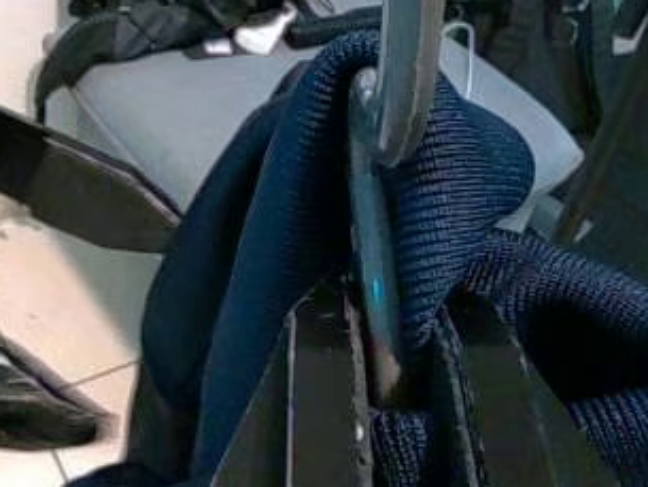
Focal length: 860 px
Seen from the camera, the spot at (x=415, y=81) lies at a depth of 83 millimetres.
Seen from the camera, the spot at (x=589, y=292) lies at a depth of 101 millimetres.
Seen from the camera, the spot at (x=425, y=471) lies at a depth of 80 millimetres.
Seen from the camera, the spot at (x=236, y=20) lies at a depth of 1035 millimetres.
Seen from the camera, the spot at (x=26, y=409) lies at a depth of 163 millimetres.
